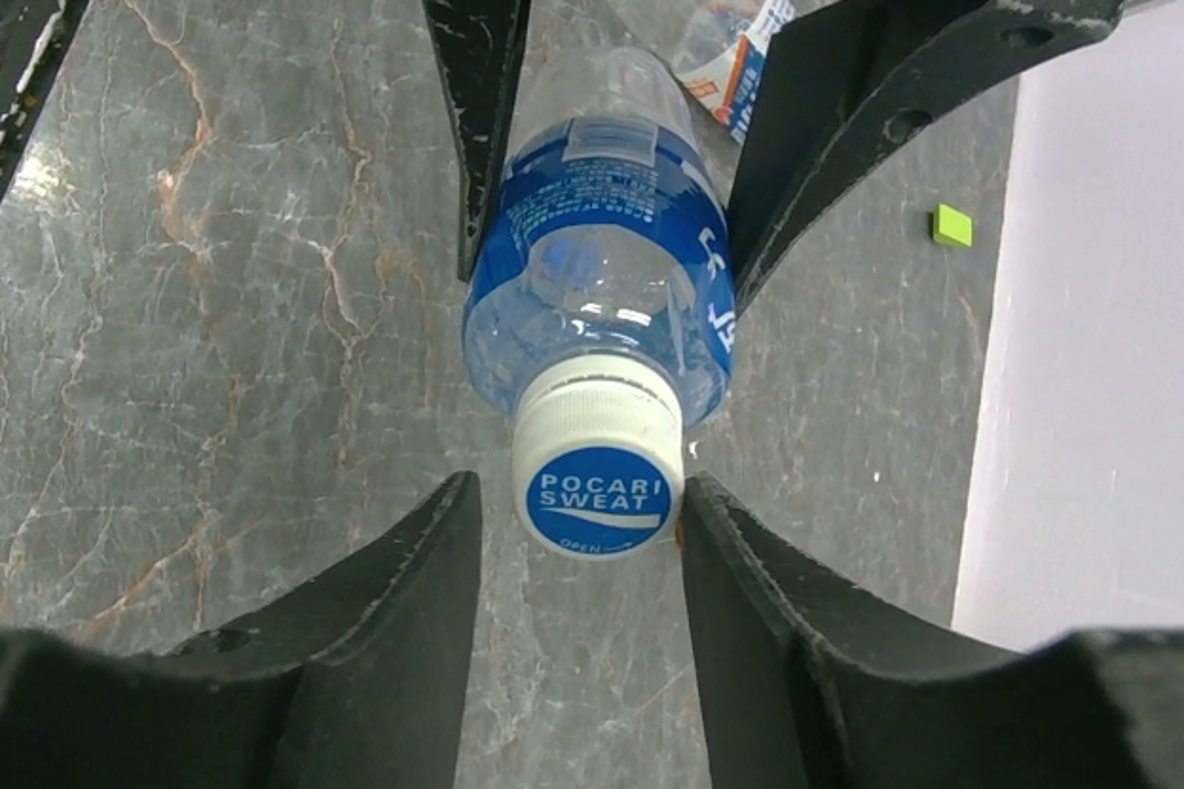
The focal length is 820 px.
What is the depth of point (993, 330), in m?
0.749
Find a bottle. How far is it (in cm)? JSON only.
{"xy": [600, 313], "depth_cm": 15.8}
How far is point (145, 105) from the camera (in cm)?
30.0
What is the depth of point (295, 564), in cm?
33.1
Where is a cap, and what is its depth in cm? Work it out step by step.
Position in the image: (600, 404)
Opposite edges: (597, 355), (597, 558)
Apparent span = 558 - 355 = 203 px
Actual span ~ 3.5 cm
Distance from the camera = focal length * actual span / apparent span = 820 * 3.5 / 203 = 14.1 cm
